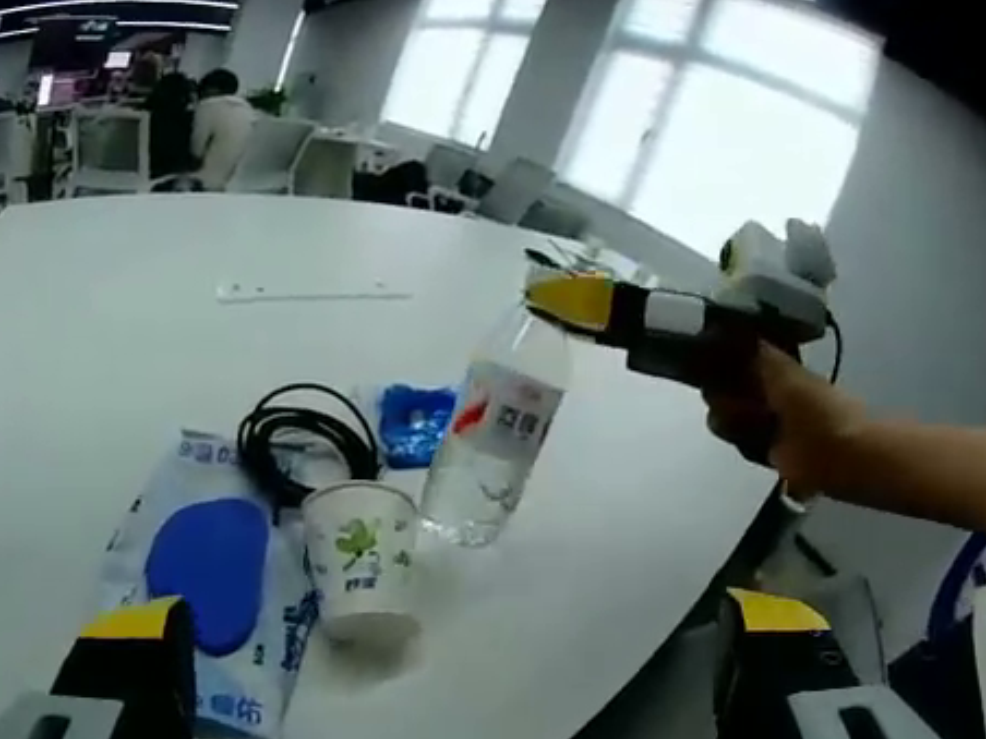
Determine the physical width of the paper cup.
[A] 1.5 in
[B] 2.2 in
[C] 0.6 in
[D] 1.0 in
[B] 2.2 in
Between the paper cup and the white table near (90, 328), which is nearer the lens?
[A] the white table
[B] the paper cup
[B] the paper cup
